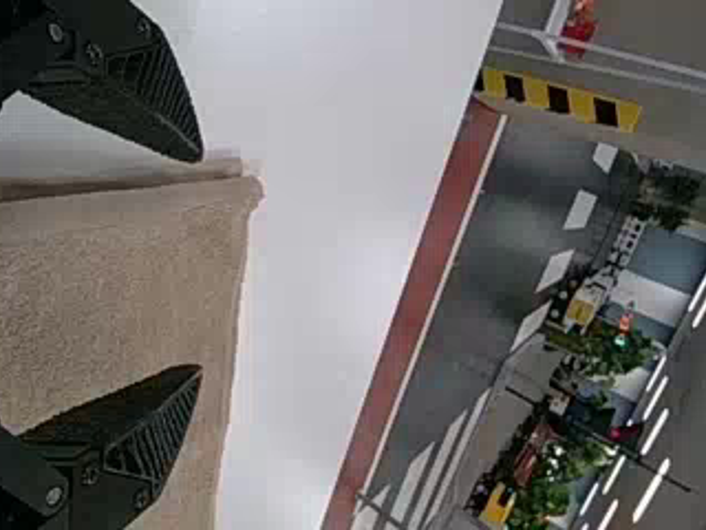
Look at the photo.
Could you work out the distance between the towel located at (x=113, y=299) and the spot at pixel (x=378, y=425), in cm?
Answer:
329.5 cm
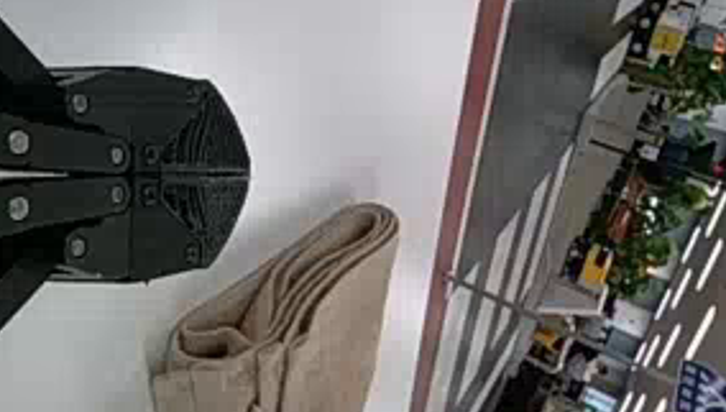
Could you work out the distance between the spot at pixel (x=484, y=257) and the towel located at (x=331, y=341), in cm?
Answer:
430.2 cm
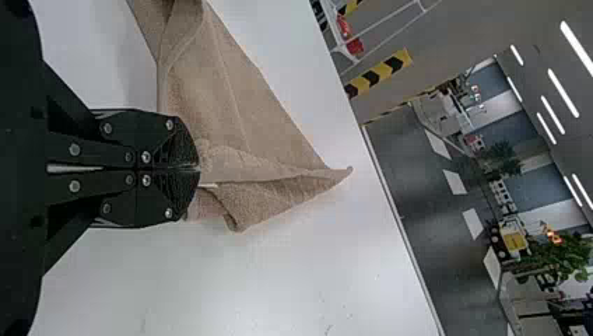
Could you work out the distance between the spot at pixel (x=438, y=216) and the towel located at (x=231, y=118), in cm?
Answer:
463.5 cm
